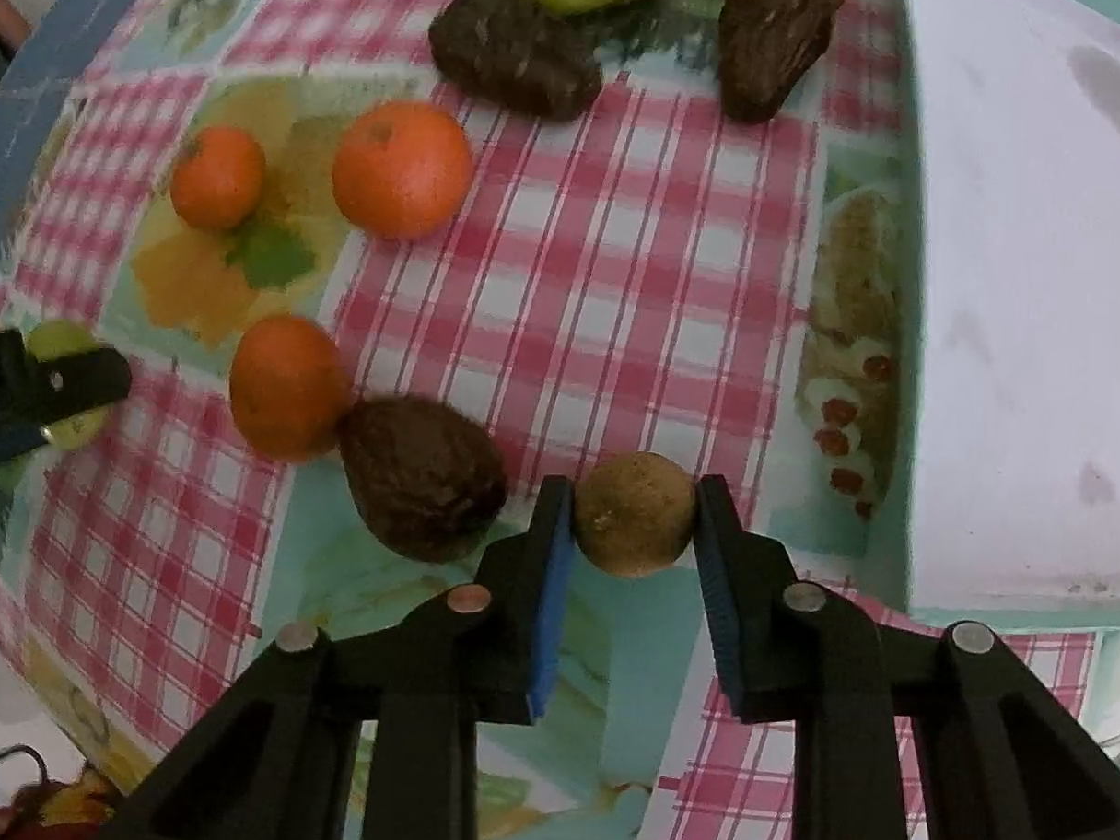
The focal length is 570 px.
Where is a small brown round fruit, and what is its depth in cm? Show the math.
Location: (637, 502)
Endpoints: (634, 453), (634, 577)
Size in pixels = 577 - 453 = 124 px
Real size: about 2.5 cm
Distance = focal length * real size / size in pixels = 570 * 2.5 / 124 = 11.5 cm
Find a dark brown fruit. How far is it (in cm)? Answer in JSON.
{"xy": [427, 477], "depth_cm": 10.7}
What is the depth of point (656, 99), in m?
0.158
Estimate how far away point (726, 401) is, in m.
0.136
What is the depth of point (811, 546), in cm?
12.6
